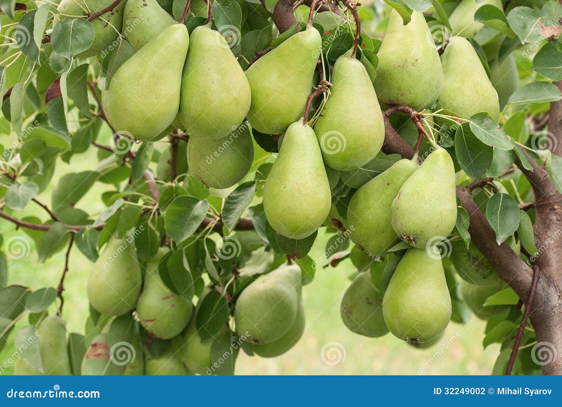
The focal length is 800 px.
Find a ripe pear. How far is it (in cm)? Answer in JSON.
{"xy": [350, 118], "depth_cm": 71.6}
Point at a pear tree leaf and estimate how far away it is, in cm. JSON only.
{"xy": [503, 215], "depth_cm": 81.7}
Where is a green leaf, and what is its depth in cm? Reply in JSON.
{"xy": [472, 152], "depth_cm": 77.1}
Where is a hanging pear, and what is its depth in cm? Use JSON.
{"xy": [297, 185], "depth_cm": 70.1}
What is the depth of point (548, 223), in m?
0.91
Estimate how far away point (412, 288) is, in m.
0.76
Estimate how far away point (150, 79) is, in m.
0.69
